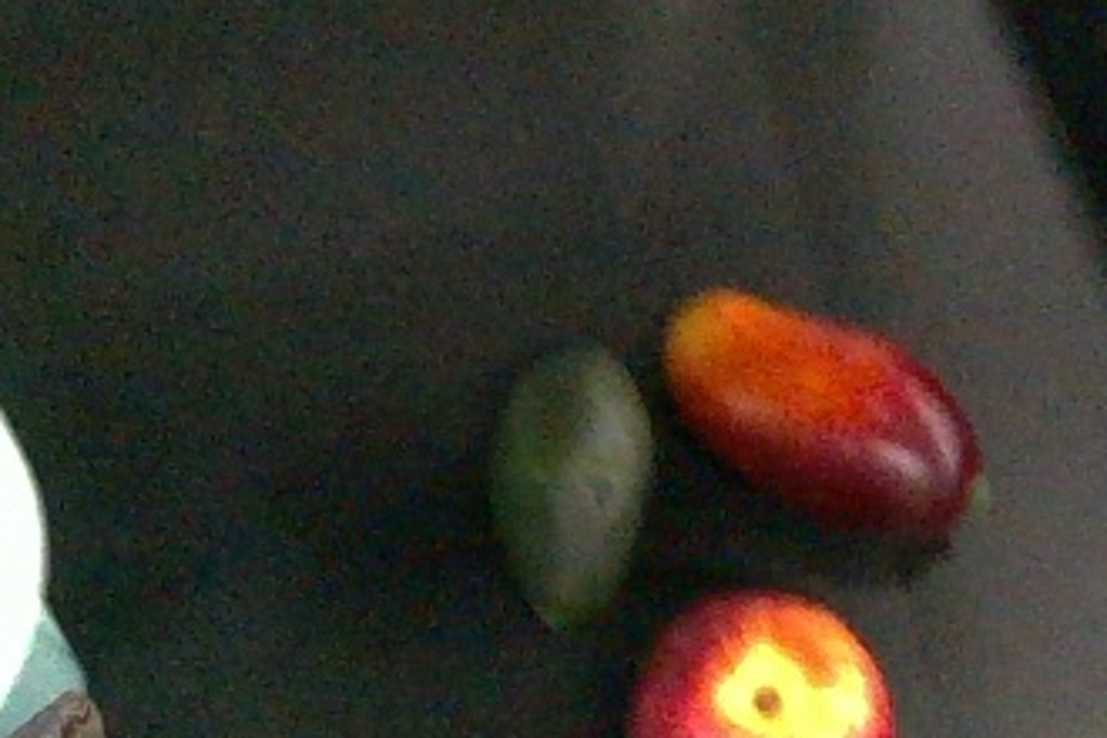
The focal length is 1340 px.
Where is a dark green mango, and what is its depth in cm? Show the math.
Position in the image: (568, 478)
Opposite edges: (549, 624), (589, 342)
Size in pixels = sqrt((589 - 549)**2 + (624 - 342)**2) = 285 px
True size ~ 10.0 cm
Distance = focal length * true size / size in pixels = 1340 * 10.0 / 285 = 47.0 cm
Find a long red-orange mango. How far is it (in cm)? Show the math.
Position in the image: (826, 407)
Opposite edges: (665, 370), (982, 467)
Size in pixels = sqrt((982 - 665)**2 + (467 - 370)**2) = 332 px
True size ~ 11.3 cm
Distance = focal length * true size / size in pixels = 1340 * 11.3 / 332 = 45.6 cm
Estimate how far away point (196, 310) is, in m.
0.55
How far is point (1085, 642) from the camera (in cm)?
44.8
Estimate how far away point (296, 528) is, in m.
0.48
